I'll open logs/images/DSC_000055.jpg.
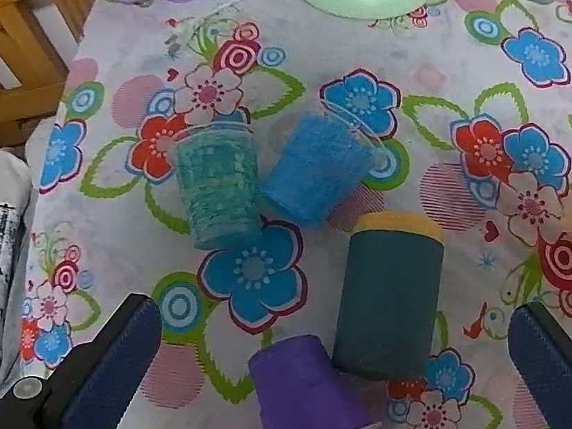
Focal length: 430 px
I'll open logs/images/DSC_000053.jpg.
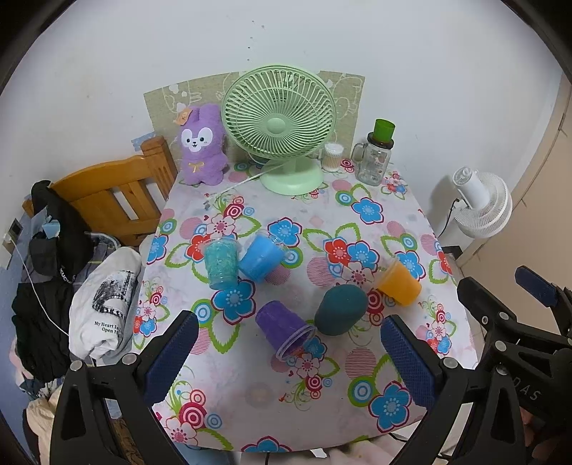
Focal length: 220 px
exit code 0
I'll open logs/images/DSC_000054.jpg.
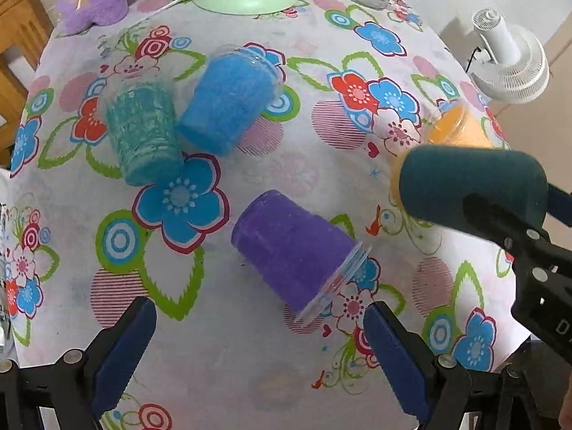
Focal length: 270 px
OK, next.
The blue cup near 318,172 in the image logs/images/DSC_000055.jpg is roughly 8.0cm across.
